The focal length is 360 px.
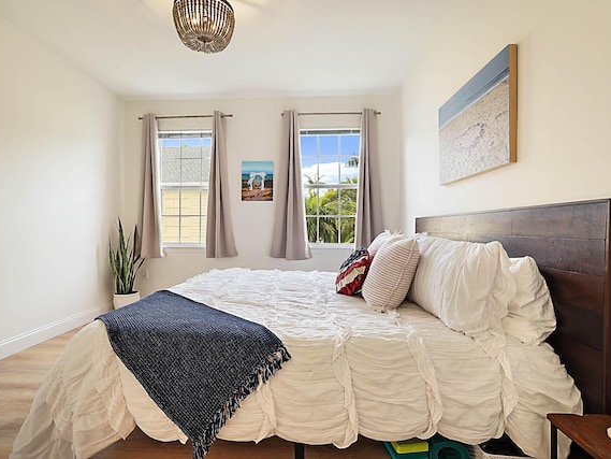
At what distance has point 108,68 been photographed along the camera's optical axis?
11.9 ft

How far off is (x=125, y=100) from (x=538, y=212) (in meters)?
4.66

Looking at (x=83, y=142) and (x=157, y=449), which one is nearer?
(x=157, y=449)

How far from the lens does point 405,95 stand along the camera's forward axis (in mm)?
3947

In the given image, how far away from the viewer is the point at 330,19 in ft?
9.14

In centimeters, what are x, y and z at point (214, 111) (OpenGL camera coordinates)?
(-112, 145, -438)

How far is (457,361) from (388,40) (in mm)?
2739

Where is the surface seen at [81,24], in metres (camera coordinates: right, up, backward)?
(-1.80, 1.65, -2.84)

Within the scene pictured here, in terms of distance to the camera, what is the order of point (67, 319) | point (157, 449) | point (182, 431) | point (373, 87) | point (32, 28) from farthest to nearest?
point (373, 87) > point (67, 319) > point (32, 28) > point (157, 449) > point (182, 431)

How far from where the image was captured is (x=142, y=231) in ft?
14.4

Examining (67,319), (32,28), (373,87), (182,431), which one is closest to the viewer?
(182,431)

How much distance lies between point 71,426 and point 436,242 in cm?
193

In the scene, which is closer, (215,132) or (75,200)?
(75,200)

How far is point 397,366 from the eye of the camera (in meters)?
1.38

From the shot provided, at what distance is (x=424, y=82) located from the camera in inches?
128

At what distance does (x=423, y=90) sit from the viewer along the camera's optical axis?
328 cm

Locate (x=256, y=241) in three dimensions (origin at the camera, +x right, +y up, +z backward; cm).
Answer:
(-61, -14, -442)

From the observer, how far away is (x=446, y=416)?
1.35 meters

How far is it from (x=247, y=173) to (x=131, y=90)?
5.48 feet

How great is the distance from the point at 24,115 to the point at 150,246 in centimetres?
189

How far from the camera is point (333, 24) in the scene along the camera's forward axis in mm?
2848

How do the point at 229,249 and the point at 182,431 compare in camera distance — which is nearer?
the point at 182,431

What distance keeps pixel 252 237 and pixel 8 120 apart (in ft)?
8.35
